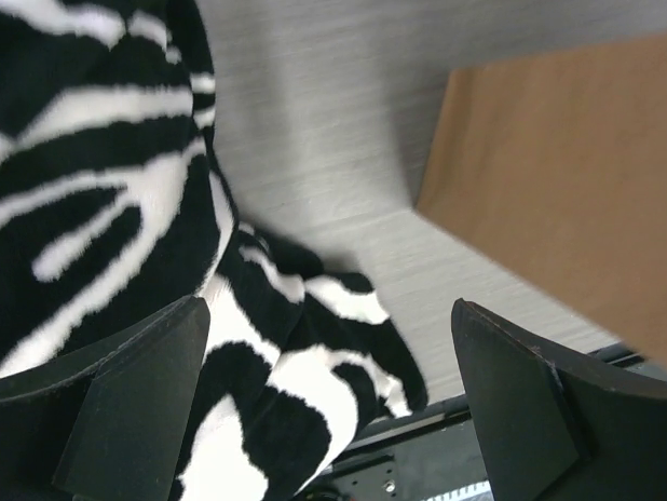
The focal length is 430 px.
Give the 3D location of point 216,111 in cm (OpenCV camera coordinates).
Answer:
(-8.5, -10.0, 30.7)

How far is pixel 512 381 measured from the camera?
9.9 cm

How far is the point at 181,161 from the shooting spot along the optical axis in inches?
7.99

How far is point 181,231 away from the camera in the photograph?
197 mm

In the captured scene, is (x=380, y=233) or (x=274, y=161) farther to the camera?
(x=380, y=233)

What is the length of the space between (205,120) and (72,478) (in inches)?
10.39

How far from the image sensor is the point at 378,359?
0.40 m

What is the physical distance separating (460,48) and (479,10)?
0.03 metres

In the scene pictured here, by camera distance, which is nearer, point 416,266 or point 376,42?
point 376,42

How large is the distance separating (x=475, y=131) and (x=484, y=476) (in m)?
0.44

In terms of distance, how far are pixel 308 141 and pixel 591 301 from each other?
224 millimetres

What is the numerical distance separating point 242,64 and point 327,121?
0.07 meters

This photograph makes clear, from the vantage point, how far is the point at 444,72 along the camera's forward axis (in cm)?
33.0

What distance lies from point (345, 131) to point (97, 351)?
271 mm

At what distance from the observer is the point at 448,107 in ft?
1.07

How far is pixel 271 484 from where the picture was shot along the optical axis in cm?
28.2

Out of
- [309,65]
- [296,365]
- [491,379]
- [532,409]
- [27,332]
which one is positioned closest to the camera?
[532,409]

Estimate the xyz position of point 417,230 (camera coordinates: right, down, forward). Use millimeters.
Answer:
(74, -18, 376)

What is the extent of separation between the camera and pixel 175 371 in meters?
0.12

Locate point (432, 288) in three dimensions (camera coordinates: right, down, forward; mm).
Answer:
(94, 36, 402)

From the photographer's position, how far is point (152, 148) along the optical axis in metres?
0.19

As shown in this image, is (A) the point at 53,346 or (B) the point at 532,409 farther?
(A) the point at 53,346

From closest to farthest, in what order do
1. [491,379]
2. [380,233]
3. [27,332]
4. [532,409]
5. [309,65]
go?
[532,409]
[491,379]
[27,332]
[309,65]
[380,233]
